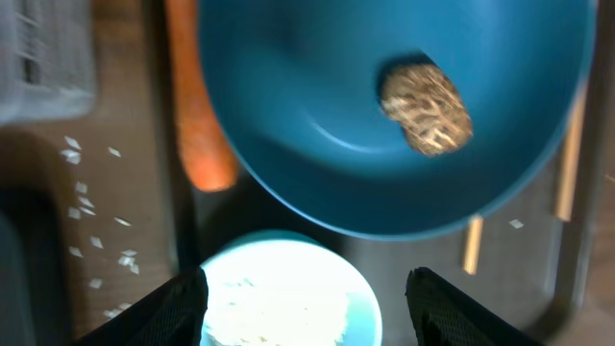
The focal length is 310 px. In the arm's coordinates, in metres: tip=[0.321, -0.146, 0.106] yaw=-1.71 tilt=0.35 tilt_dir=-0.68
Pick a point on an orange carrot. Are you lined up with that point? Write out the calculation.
Orange carrot: at (206, 152)
Going straight down, the gripper lands at: (277, 198)
Offset right in the image: about -0.039 m
Offset up in the image: about 0.034 m
Image right, in the arm's axes = (cos(yaw), sin(yaw)) = (cos(-1.71), sin(-1.71)) = (-0.139, -0.990)
Image up, in the arm's axes = (-sin(yaw), cos(yaw)) = (0.990, -0.139)
Move = offset right * image right + offset up * image up = -0.039 * (-0.139, -0.990) + 0.034 * (0.990, -0.139) = (0.039, 0.034) m
Goal = tip + move = (0.321, -0.146) + (0.039, 0.034) = (0.360, -0.112) m
Distance to move = sqrt(0.039^2 + 0.034^2) = 0.052 m
Lined up (within 0.02 m)? 0.052 >= 0.02, so no
